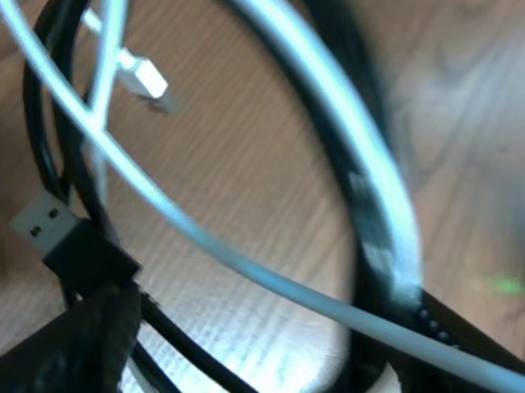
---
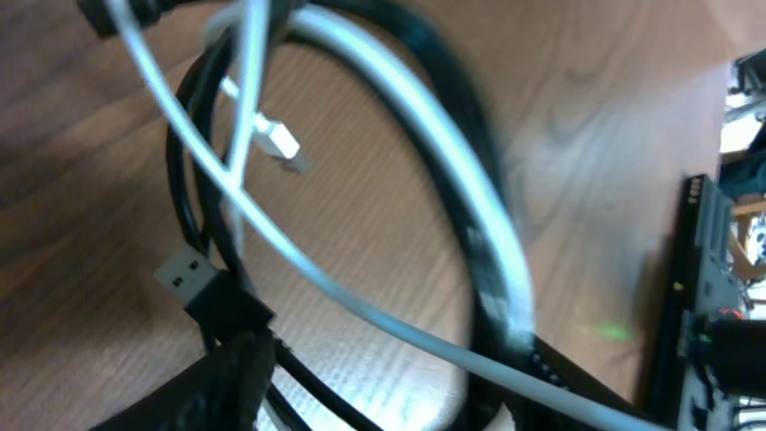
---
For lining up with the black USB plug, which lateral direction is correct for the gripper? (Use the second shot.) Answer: left
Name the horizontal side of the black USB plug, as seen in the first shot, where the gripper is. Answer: right
